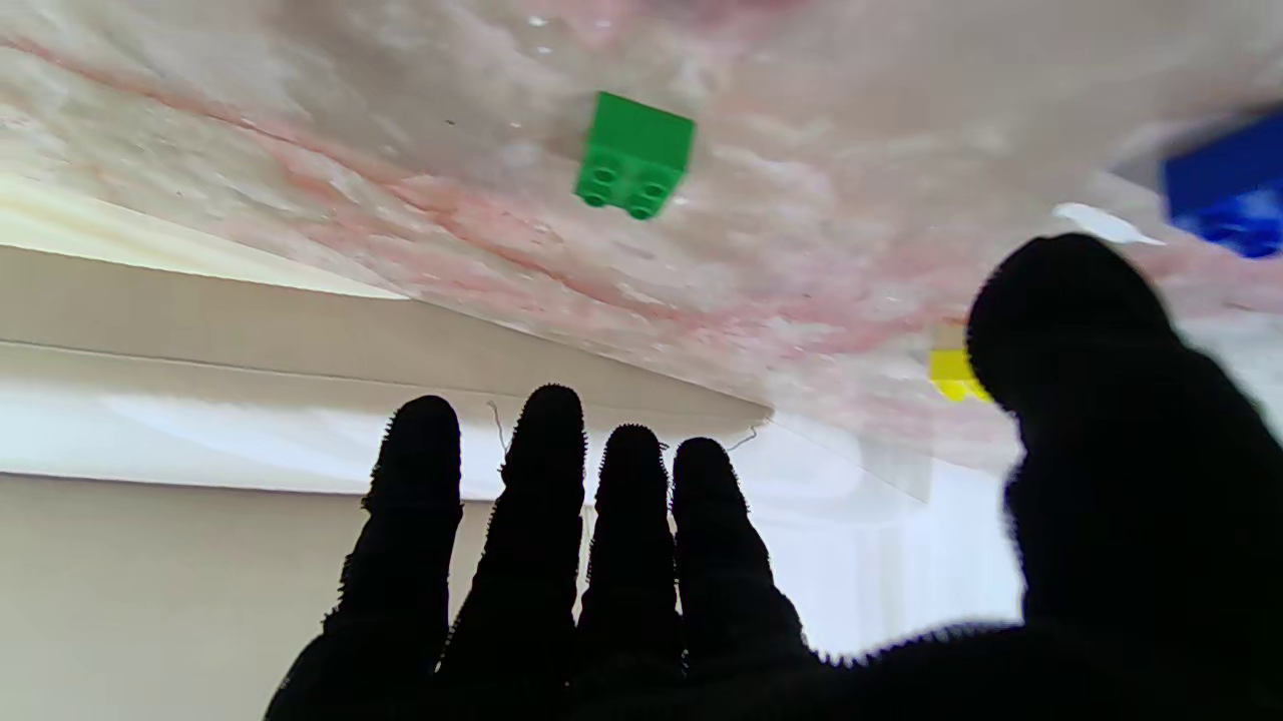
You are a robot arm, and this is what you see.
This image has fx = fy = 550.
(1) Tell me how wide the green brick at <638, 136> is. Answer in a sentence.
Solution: To fit around the green brick at <638, 136>, the fingers should spread 31 millimeters.
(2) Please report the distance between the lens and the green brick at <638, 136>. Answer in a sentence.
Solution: Along the camera's viewing axis, the green brick at <638, 136> is 168 millimeters out.
